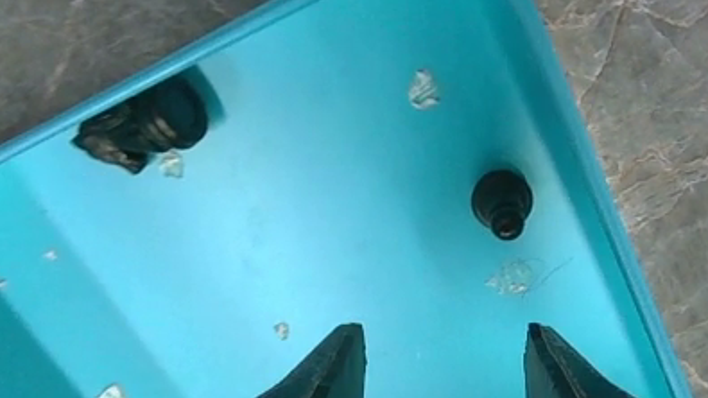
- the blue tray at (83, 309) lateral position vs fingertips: 3.9in left
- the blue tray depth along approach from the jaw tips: 1.2in
